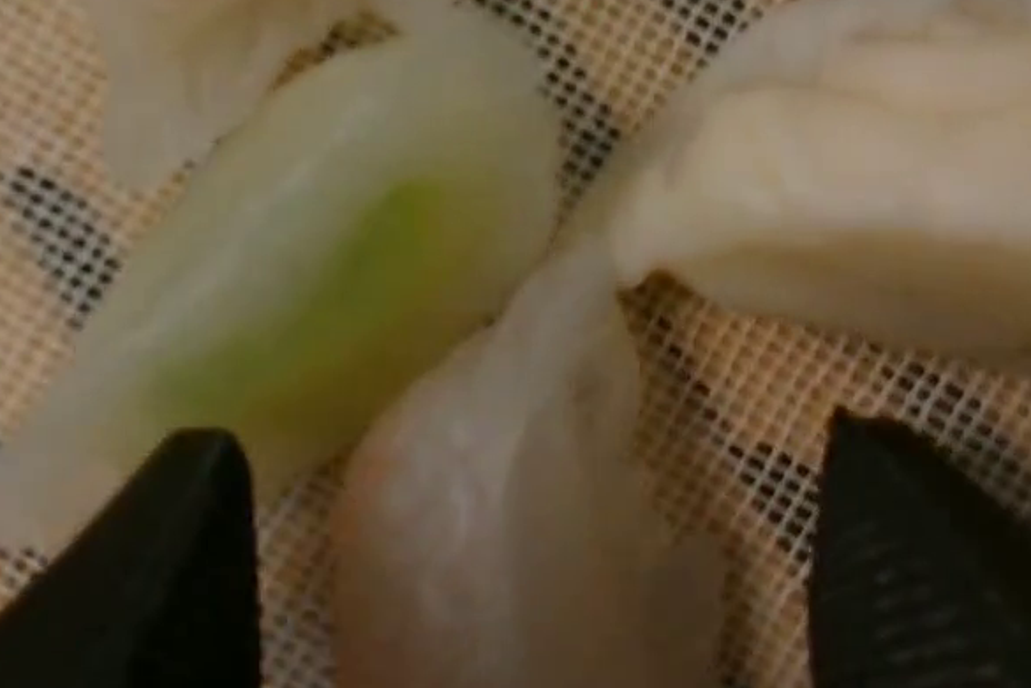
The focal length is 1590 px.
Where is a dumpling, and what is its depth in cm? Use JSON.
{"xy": [351, 235], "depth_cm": 11.7}
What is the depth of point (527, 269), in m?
0.122
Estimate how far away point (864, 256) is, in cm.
11.4
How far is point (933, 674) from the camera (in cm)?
9.2
